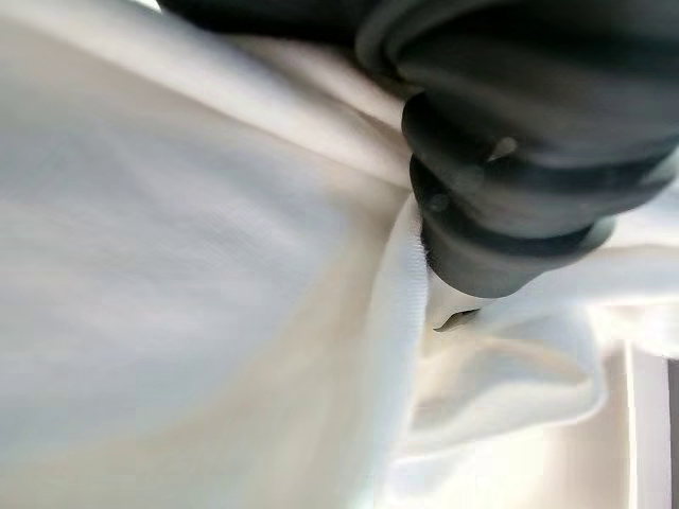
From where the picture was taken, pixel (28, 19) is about 7.9 cm away.
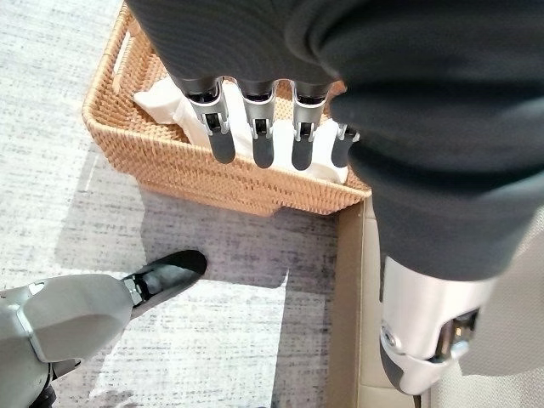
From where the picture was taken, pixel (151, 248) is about 47.4 cm away.
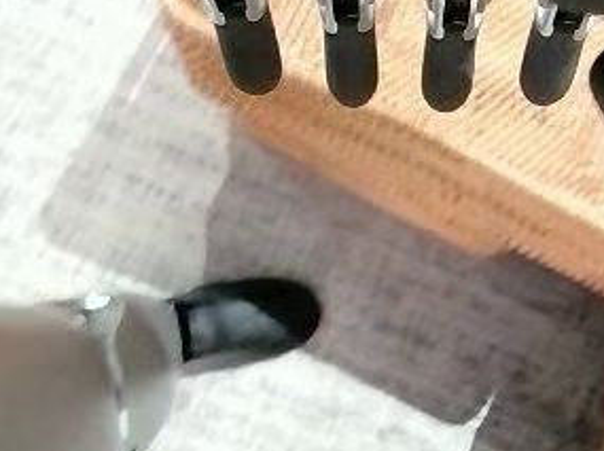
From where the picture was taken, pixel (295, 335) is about 53.6 cm away.
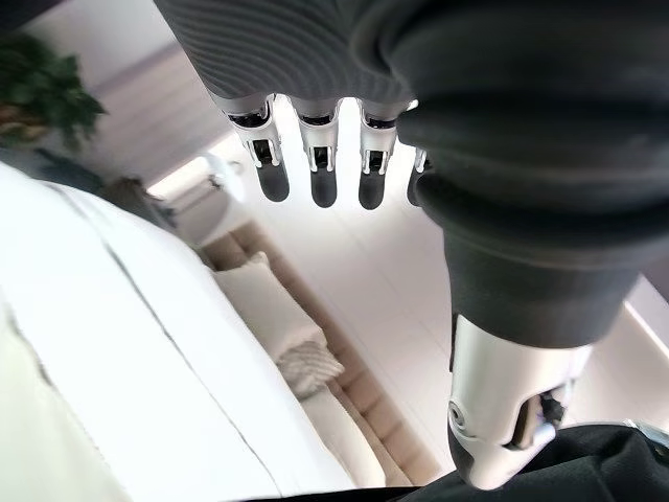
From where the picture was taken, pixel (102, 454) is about 46.9 cm away.
